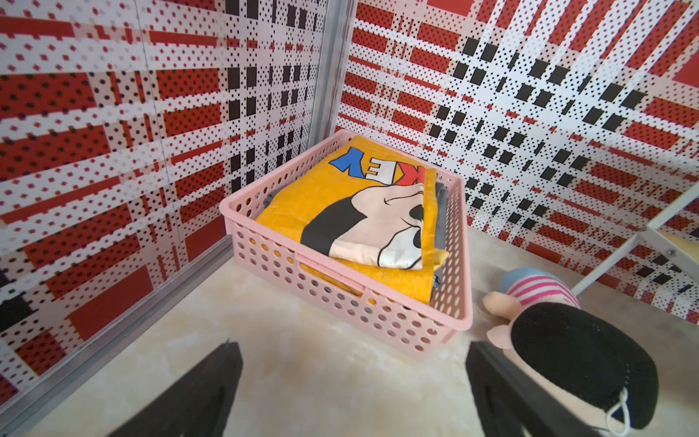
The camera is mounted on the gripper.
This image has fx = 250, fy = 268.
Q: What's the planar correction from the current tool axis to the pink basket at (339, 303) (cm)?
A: In the gripper frame, pointing the fingers straight at the pink basket at (339, 303) calls for a shift of 1.4 centimetres to the left and 10.0 centimetres down.
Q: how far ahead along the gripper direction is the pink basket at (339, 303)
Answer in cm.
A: The forward distance from the fingertips along the gripper's axis to the pink basket at (339, 303) is 12.5 centimetres.
